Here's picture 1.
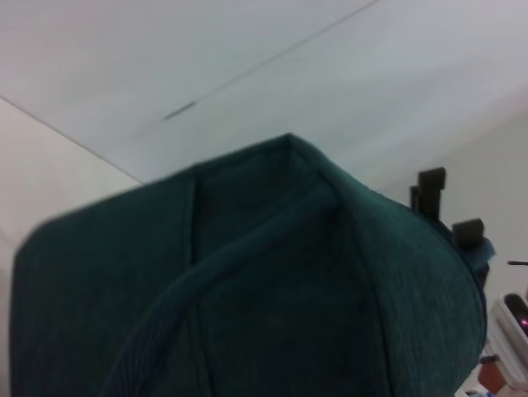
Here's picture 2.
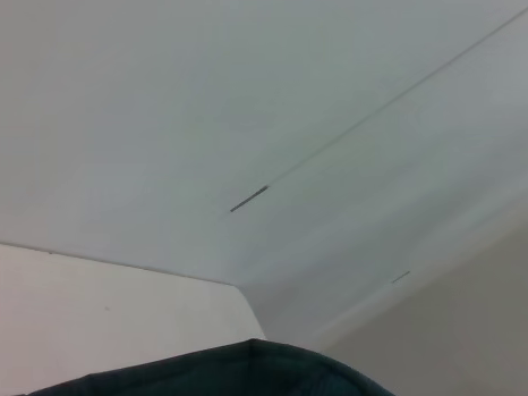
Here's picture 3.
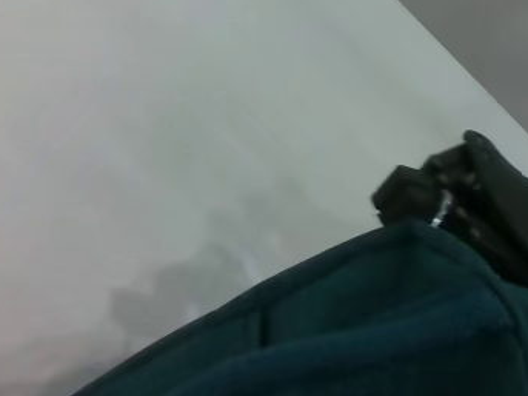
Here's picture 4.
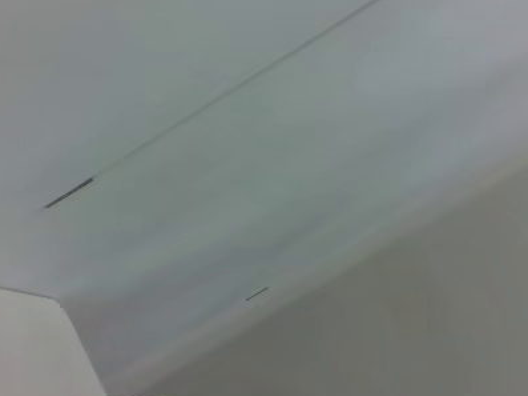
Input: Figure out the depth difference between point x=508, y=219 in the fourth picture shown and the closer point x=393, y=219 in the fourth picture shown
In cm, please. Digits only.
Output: 20.6
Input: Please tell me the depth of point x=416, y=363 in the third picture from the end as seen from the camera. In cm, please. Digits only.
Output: 156.7
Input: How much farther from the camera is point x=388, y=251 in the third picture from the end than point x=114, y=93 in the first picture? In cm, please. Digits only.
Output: 50.8
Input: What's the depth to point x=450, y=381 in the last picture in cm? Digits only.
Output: 154.2
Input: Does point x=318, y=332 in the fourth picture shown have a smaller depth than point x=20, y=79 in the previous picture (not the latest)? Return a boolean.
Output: False
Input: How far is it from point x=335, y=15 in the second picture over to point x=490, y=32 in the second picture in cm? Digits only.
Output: 19.1
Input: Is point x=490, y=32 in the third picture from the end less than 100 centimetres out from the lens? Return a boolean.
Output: True
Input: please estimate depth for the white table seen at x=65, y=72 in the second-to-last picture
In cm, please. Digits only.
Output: 47.9
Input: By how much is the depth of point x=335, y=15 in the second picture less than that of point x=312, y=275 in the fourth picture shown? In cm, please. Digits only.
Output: 98.6
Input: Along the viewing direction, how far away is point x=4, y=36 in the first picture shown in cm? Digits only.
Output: 43.4
